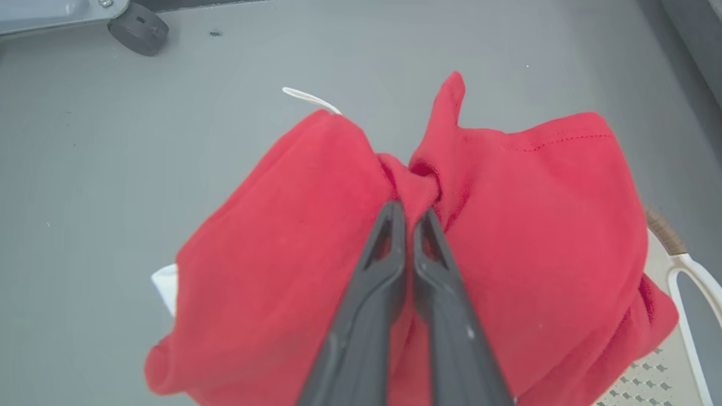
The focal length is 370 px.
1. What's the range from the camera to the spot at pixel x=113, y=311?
Approximately 0.390 m.
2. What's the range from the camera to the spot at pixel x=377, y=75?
Approximately 0.473 m.
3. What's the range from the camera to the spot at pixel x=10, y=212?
Approximately 0.431 m.
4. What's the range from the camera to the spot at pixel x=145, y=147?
Approximately 0.452 m.
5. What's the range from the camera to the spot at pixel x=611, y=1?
Approximately 0.500 m.
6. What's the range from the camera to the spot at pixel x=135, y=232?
Approximately 0.417 m.
